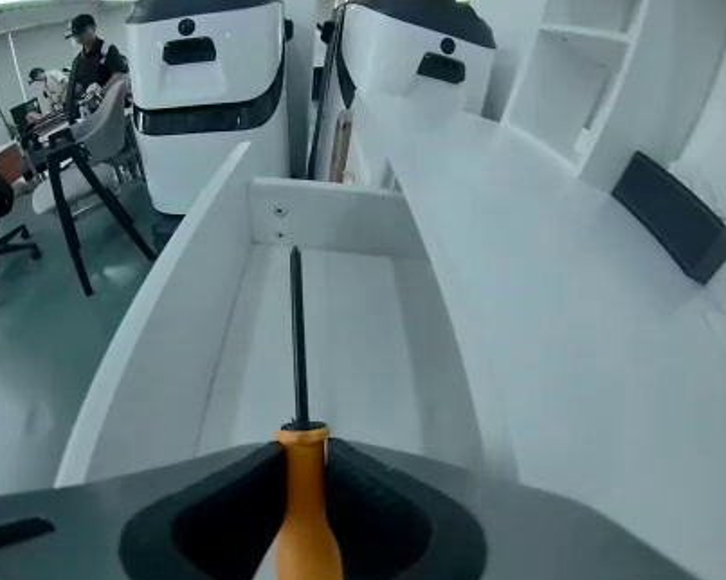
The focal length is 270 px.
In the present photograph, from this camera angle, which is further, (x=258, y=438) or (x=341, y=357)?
(x=341, y=357)

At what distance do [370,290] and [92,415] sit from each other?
26.3 centimetres

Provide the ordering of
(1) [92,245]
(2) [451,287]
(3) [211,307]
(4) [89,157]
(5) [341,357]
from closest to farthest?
(2) [451,287] → (3) [211,307] → (5) [341,357] → (4) [89,157] → (1) [92,245]

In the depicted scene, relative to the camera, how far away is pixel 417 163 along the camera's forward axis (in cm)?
26.3

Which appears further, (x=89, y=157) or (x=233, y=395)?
(x=89, y=157)

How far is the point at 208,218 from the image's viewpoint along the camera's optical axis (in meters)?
0.170

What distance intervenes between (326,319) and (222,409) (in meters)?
0.128

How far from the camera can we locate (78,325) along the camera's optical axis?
73.2 centimetres

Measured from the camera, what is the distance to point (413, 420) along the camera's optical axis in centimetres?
21.5

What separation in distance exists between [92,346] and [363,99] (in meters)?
1.186

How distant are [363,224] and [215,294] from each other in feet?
0.595

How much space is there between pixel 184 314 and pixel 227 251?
0.308 ft

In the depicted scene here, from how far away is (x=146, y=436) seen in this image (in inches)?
3.85

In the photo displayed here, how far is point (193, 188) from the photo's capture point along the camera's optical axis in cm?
87.2

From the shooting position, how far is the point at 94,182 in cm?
67.3

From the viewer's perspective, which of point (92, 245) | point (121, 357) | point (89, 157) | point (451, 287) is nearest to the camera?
point (121, 357)

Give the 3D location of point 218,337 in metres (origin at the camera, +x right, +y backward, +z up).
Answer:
(-0.123, -0.209, -0.041)

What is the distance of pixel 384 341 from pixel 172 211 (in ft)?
3.619

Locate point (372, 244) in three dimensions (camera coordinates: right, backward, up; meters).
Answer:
(0.011, -0.329, 0.055)

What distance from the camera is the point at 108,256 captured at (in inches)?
39.61

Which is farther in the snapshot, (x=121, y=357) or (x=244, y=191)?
(x=244, y=191)

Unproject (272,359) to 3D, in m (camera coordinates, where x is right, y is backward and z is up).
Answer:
(-0.078, -0.223, -0.061)

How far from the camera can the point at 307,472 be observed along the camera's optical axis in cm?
9.4
